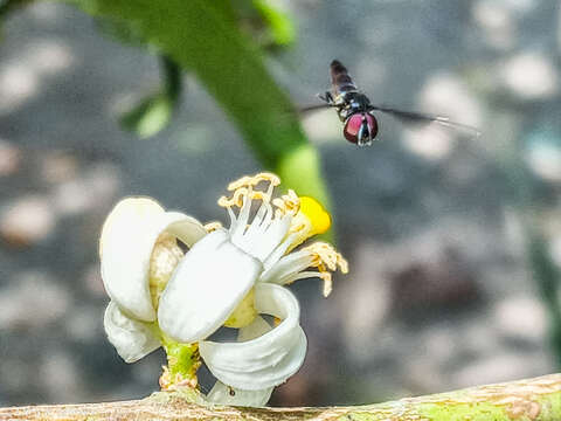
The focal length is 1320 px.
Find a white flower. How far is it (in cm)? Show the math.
Pixel: (215, 285)
Edges: (110, 295), (346, 269)
Span in pixels = √((346 - 110)² + (295 - 269)²) = 237 px
True span ≈ 2.2 cm
Depth = focal length · true span / span in pixels = 1320 · 2.2 / 237 = 12.3 cm
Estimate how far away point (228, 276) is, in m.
0.121
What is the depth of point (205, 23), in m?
0.170
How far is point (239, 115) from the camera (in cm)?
17.7
